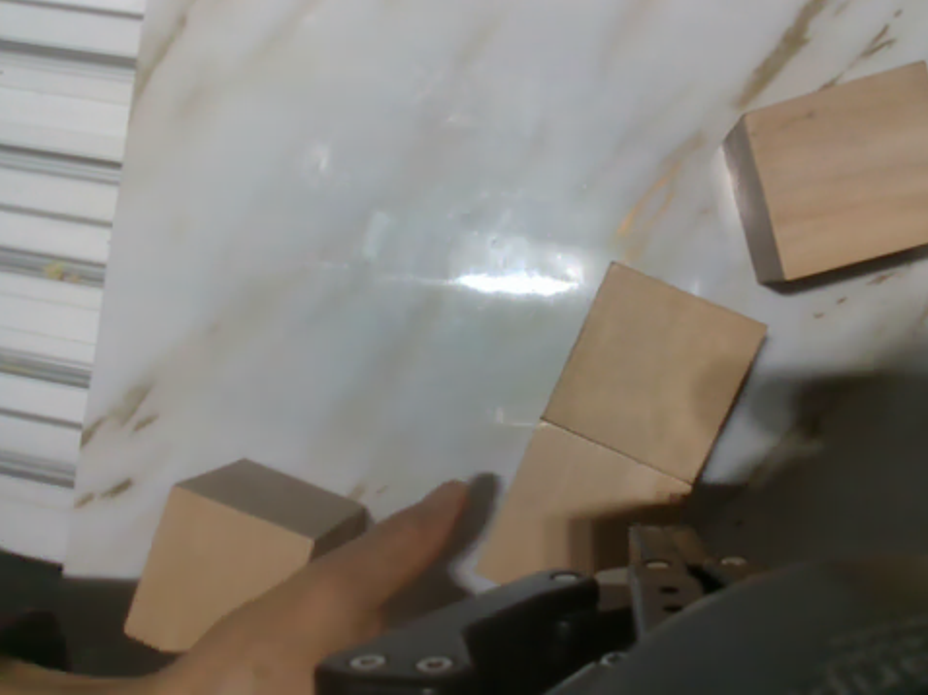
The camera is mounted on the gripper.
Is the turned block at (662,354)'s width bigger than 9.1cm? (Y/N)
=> N
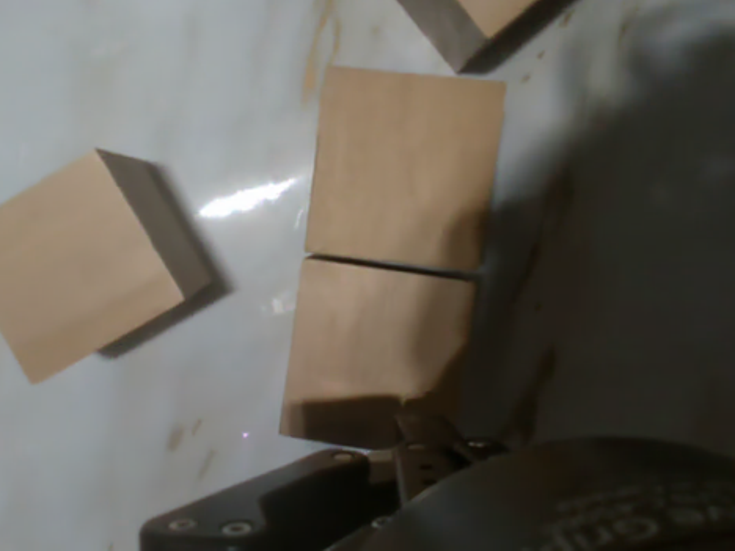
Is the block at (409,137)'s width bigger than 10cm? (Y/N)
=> N
